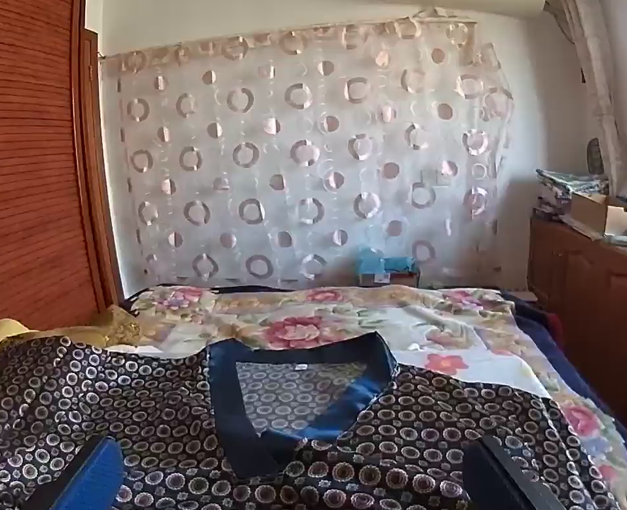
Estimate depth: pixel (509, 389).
14.9 in
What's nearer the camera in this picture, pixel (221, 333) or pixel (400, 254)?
pixel (221, 333)
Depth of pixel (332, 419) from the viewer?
14.1 in
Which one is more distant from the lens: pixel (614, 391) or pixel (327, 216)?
pixel (327, 216)
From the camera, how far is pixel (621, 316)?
43.7 in
